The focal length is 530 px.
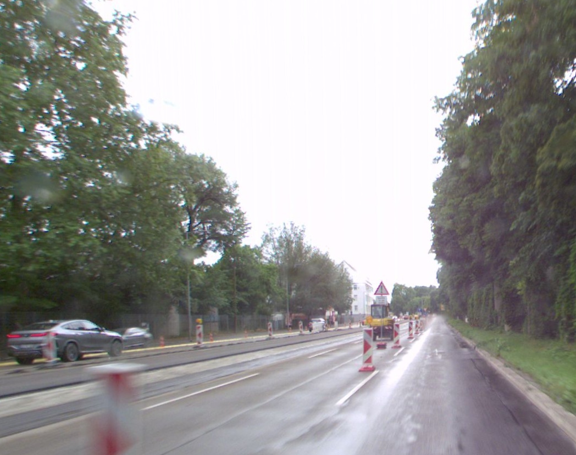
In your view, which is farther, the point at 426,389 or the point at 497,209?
the point at 497,209

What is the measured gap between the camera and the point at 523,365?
39.1 feet

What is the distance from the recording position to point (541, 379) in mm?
9427

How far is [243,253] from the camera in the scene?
79.6 meters

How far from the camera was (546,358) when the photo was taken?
41.8 feet

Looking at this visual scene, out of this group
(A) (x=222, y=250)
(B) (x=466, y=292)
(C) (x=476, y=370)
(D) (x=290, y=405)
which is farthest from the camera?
(A) (x=222, y=250)

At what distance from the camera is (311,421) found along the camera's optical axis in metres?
8.06

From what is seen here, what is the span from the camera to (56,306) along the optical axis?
43619 millimetres

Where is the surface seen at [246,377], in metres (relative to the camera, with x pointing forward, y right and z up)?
(15.08, -1.05, -4.07)

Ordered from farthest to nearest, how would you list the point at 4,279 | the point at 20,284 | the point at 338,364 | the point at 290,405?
the point at 20,284, the point at 4,279, the point at 338,364, the point at 290,405

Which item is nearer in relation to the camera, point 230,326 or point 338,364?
point 338,364

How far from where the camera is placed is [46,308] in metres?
44.8

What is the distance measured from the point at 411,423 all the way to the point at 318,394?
396 cm

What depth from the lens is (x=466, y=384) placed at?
1121 centimetres

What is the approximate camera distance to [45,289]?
42472 millimetres

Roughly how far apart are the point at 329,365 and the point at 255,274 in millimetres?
62992

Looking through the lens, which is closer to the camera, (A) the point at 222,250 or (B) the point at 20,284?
(B) the point at 20,284

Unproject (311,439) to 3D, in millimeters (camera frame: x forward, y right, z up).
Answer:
(6849, 309, -2718)

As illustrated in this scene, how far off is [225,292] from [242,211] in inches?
468

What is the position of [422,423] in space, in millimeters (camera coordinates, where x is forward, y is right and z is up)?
(7283, 1927, -2795)

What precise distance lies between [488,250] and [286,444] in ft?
97.0

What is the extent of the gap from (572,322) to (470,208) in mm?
7981

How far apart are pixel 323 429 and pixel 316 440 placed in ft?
2.00
